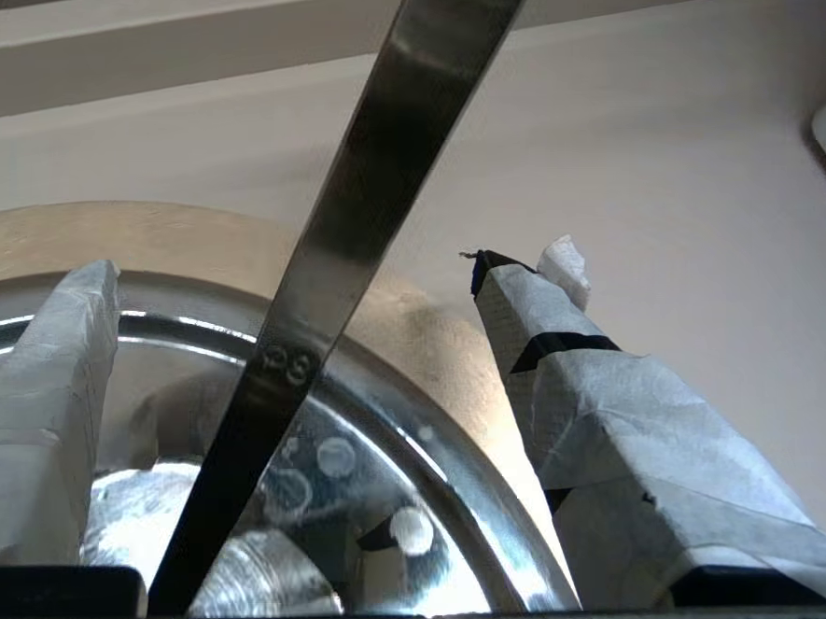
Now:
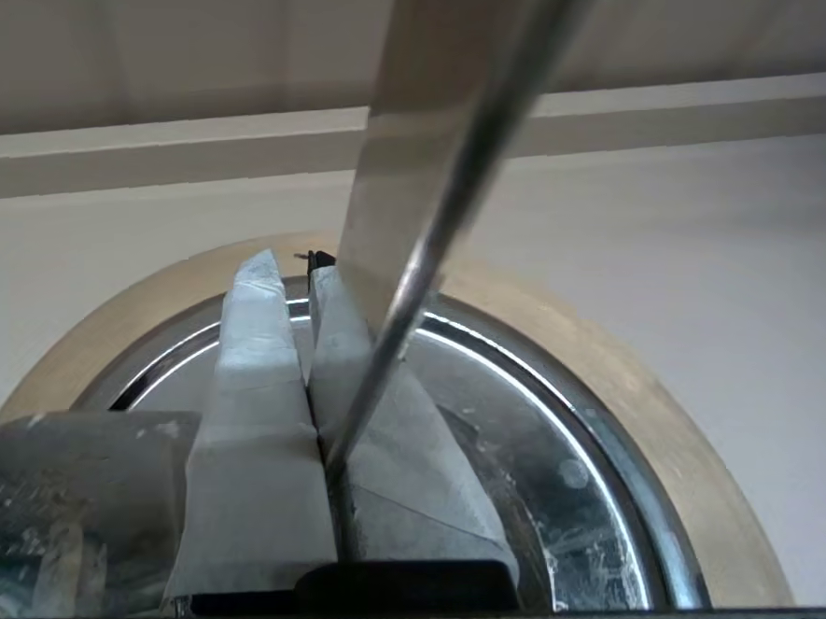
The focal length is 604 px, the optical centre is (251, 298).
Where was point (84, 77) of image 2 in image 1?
out of view
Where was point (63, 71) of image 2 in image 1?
out of view
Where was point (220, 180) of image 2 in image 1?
out of view
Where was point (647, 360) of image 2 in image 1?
hidden
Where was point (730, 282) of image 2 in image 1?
[602, 201]
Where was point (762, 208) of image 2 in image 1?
[636, 90]
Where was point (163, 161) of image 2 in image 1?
out of view
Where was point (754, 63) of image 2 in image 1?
out of view
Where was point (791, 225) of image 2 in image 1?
[672, 109]
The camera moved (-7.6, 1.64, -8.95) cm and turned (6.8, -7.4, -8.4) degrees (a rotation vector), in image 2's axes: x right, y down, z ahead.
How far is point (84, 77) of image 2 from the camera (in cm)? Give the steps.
Same point in image 1: out of view, so can't triangulate
Estimated depth ~ 25.6 cm
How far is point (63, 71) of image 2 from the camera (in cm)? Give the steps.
Same point in image 1: out of view, so can't triangulate
Estimated depth ~ 25.1 cm
